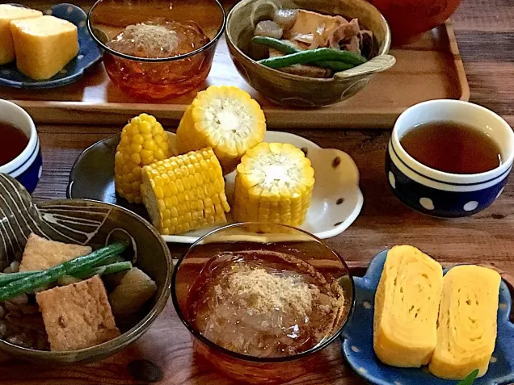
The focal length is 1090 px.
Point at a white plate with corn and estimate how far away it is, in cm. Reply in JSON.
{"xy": [219, 171], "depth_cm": 65.4}
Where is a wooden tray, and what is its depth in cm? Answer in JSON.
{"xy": [363, 109], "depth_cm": 72.9}
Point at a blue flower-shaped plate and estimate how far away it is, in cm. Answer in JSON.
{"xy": [420, 378], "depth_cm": 60.0}
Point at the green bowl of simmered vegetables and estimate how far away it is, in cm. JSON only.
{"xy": [61, 272], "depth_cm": 60.8}
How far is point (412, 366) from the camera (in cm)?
60.3
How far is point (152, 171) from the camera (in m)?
0.642
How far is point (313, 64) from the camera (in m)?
0.714
